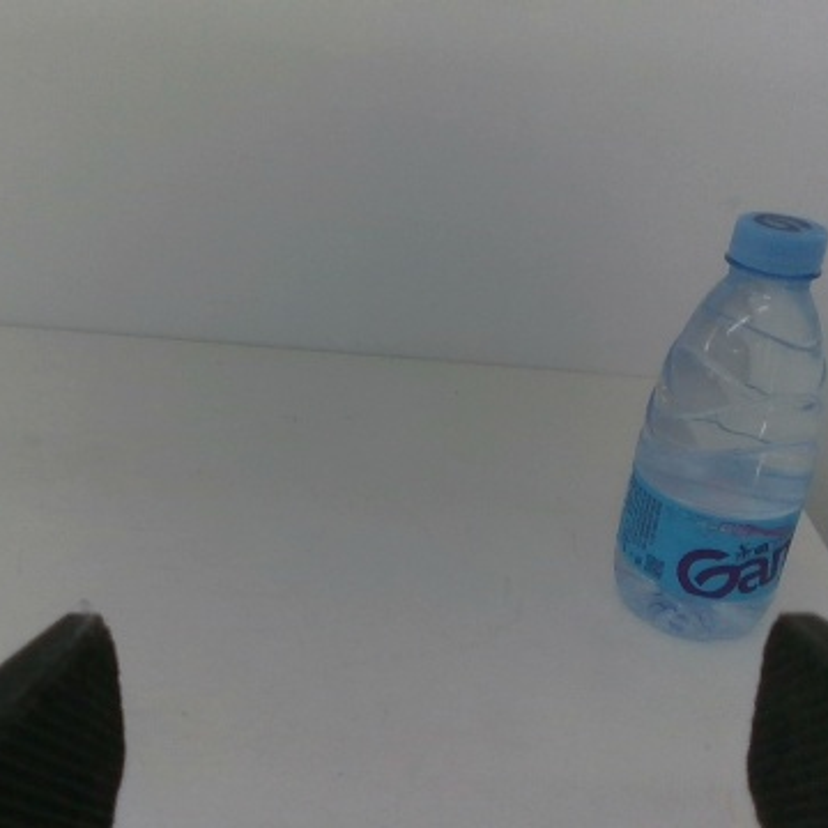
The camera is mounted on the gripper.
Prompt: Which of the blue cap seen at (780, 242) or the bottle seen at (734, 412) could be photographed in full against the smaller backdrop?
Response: the blue cap

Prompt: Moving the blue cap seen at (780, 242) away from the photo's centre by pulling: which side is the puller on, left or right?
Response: right

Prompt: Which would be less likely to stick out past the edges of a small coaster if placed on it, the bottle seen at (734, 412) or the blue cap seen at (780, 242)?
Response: the blue cap

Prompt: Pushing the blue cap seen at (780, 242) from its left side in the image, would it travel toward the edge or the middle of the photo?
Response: the edge

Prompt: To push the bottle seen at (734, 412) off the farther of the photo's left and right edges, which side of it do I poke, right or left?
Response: right

